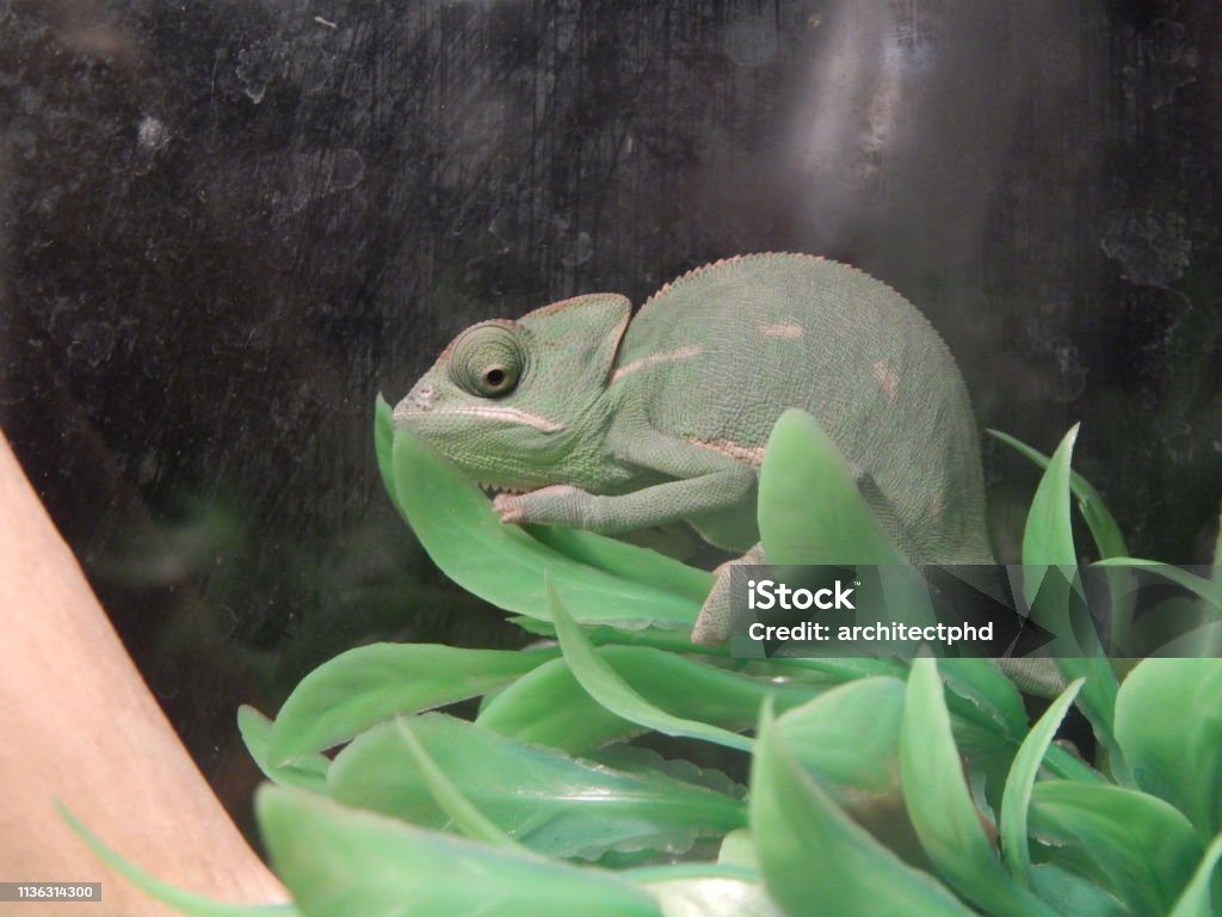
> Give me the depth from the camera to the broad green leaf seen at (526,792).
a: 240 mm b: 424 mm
a
